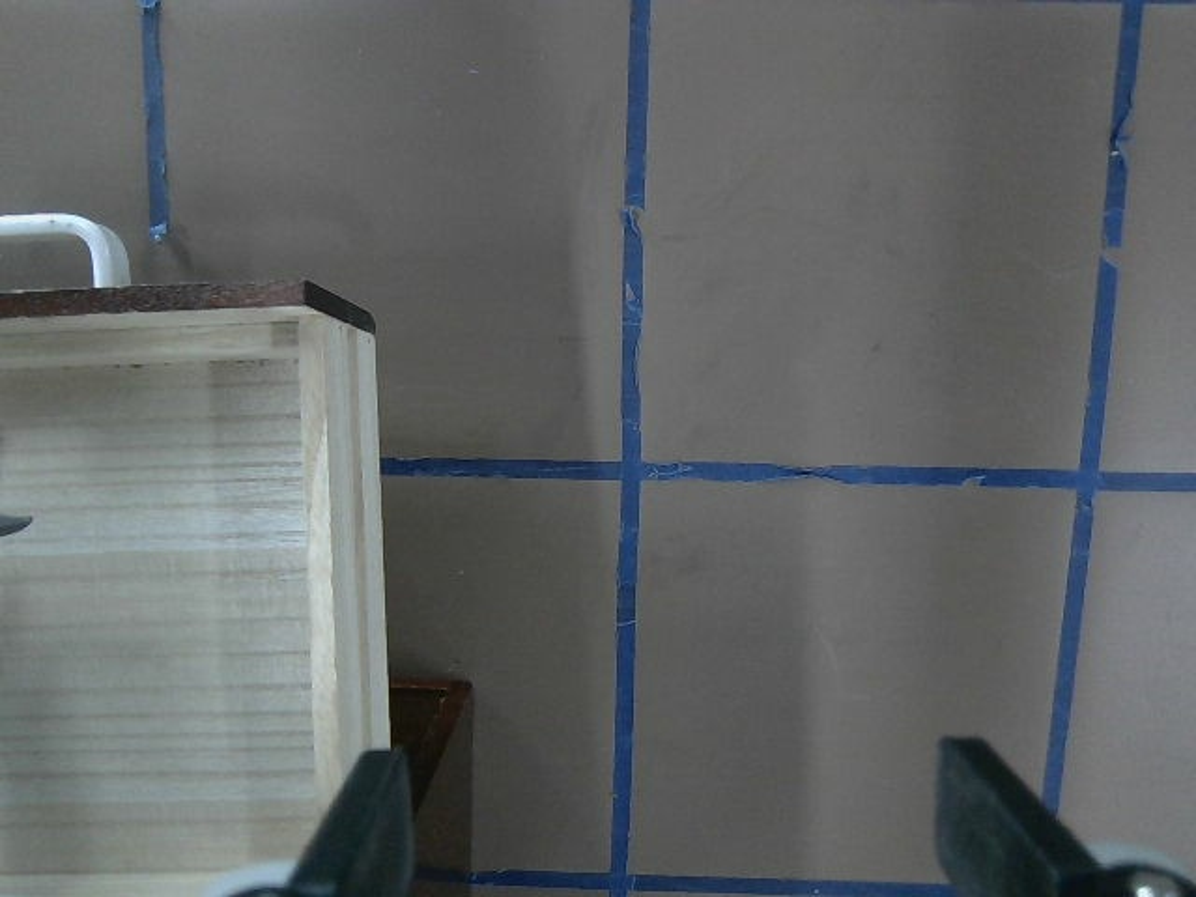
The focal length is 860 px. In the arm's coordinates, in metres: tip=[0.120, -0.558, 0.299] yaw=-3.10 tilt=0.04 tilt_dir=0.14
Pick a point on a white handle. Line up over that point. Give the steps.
White handle: pixel (109, 260)
Going straight down, the gripper lands at: (648, 503)
Offset right in the image ≈ -0.200 m
Offset up in the image ≈ 0.116 m
Image right, in the arm's axes = (cos(yaw), sin(yaw)) = (cos(-3.10), sin(-3.10)) = (-0.999, -0.042)
Image up, in the arm's axes = (-sin(yaw), cos(yaw)) = (0.042, -0.999)
Move = offset right × image right + offset up × image up = -0.200 × (-0.999, -0.042) + 0.116 × (0.042, -0.999) = (0.205, -0.107) m
Target = tip + move = (0.120, -0.558) + (0.205, -0.107) = (0.325, -0.665) m
Length of the move = √(0.205² + (-0.107)²) = 0.231 m
Lined up to begin with (within 0.02 m)? 0.231 ≥ 0.02, so no
